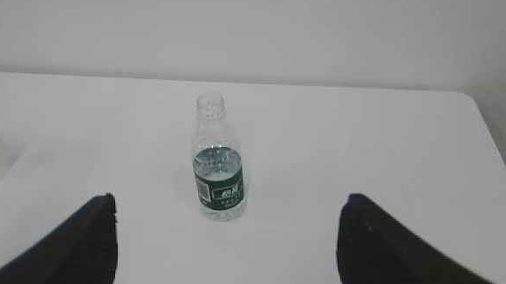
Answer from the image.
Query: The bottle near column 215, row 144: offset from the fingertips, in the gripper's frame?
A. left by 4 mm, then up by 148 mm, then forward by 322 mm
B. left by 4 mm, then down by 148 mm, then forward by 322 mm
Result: B
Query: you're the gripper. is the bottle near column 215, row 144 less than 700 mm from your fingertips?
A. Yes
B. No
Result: A
